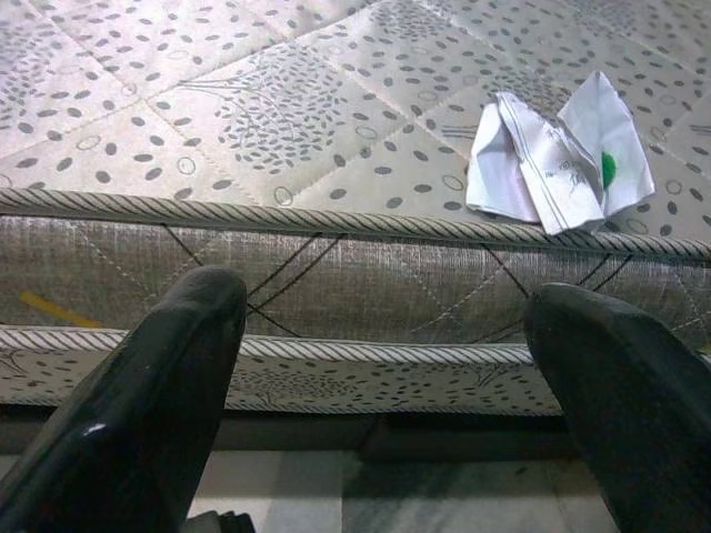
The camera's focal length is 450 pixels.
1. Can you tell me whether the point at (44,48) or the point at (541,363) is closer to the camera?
the point at (541,363)
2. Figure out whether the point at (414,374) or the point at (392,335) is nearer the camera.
the point at (392,335)
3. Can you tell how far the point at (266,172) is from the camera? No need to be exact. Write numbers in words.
twenty-two centimetres
